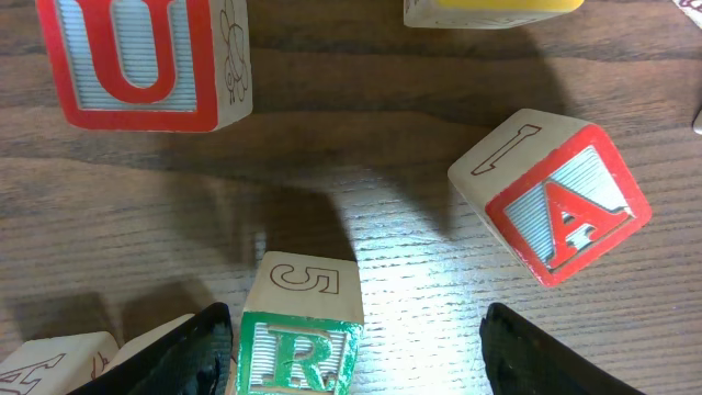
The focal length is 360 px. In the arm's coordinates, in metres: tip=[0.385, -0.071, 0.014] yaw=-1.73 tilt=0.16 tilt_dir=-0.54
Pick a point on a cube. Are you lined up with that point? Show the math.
Cube: at (544, 181)
Where the gripper would land: (350, 324)
Gap right in the picture ≈ 0.042 m
Gap up in the picture ≈ 0.041 m
Picture right, in the arm's axes = (cos(yaw), sin(yaw)) = (cos(-1.73), sin(-1.73)) = (-0.159, -0.987)
Picture up, in the arm's axes = (-sin(yaw), cos(yaw)) = (0.987, -0.159)
Move = gap right · picture right + gap up · picture up = 0.042 · (-0.159, -0.987) + 0.041 · (0.987, -0.159) = (0.034, -0.048) m
New position = tip + move = (0.385, -0.071) + (0.034, -0.048) = (0.419, -0.119) m
Length of the move = √(0.034² + (-0.048)²) = 0.059 m
Lined up (within 0.02 m)? 0.059 ≥ 0.02, so no
